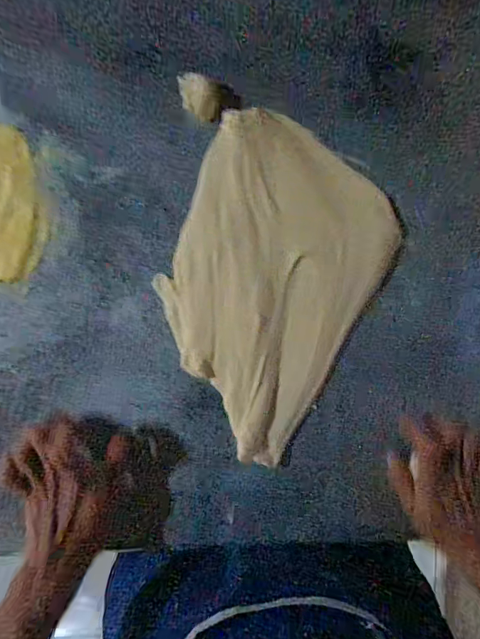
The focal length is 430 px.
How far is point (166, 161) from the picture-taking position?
460mm

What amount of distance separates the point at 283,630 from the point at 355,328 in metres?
0.299

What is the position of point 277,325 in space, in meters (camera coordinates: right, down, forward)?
(0.038, 0.007, 0.429)

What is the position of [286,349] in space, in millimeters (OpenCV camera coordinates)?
(48, 30, 430)

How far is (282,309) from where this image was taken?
0.431 metres

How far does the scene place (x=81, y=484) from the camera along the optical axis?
38.9 centimetres

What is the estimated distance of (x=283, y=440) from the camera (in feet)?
1.393

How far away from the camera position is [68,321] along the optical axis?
431 mm

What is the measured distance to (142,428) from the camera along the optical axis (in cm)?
42.3

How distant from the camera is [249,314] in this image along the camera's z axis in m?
0.426

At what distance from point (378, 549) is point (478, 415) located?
0.172 m

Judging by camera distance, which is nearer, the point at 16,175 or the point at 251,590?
the point at 251,590

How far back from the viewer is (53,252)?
44.0cm

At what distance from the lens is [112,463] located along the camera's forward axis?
0.405 m

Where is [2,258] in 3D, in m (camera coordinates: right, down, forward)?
(-0.222, -0.055, 0.435)

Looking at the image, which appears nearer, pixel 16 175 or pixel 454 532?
pixel 454 532

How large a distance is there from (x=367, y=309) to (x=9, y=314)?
1.157 ft

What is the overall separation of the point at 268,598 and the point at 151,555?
4.59 inches

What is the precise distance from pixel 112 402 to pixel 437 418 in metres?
0.328

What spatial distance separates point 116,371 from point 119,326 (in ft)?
0.142
